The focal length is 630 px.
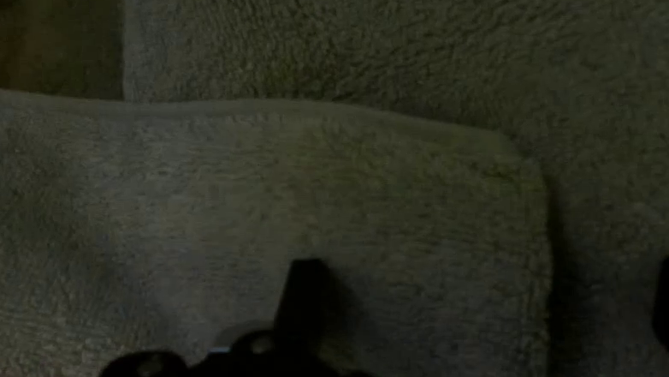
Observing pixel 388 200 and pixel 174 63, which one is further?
pixel 174 63

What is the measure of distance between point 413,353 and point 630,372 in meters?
0.058

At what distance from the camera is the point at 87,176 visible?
7.07 inches

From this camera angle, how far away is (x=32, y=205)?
0.175 m

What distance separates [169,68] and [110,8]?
65mm

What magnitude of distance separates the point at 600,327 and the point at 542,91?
6.4cm

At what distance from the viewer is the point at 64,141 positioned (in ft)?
0.604

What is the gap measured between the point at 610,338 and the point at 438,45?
0.297 feet

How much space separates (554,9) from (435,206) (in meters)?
0.061

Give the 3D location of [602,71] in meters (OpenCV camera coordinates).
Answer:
(0.070, -0.030, 0.160)

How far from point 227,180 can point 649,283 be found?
11.2cm

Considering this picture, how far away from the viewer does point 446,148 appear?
0.514ft

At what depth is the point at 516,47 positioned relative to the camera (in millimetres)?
165

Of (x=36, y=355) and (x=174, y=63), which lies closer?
(x=36, y=355)

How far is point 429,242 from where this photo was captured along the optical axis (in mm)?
152

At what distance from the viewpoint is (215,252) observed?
165 millimetres

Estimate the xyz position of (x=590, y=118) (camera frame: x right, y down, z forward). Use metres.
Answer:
(0.067, -0.018, 0.161)

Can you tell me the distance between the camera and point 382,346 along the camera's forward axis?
157 millimetres

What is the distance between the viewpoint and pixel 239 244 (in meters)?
0.164

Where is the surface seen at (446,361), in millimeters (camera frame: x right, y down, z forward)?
(28, 43, 153)

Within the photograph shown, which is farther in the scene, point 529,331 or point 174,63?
point 174,63
